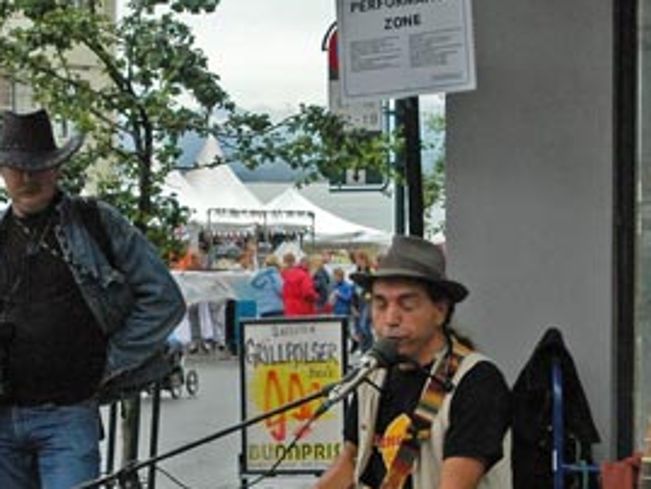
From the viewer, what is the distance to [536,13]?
7192 millimetres

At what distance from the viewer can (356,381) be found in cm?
611

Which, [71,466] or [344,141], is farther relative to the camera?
[344,141]

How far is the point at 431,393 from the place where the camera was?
6343mm

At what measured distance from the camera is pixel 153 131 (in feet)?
40.0

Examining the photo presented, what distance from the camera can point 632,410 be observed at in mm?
7199

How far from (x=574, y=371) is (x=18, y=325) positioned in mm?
1859

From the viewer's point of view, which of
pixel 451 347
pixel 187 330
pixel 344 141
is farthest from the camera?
pixel 187 330

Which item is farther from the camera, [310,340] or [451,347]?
[310,340]

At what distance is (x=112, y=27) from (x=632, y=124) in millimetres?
5423

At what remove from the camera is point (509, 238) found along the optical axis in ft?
23.7

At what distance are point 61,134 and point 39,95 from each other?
2649 millimetres

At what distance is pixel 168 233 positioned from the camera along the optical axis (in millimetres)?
12474

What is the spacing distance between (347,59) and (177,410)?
17935 mm

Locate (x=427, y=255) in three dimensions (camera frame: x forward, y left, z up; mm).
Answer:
(6353, -302, -33)

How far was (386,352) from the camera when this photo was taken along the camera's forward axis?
621 cm

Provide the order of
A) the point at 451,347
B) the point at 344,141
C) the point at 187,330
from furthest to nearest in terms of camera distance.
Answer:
the point at 187,330
the point at 344,141
the point at 451,347

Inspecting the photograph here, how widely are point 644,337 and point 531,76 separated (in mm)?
973

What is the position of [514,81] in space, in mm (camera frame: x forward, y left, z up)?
(7224, -632, 548)

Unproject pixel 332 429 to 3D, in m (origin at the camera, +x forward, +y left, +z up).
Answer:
(14.13, -0.05, -1.24)

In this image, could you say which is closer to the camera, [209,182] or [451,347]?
[451,347]

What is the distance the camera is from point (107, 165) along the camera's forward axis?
13.3 metres

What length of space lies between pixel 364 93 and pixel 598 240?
93 cm
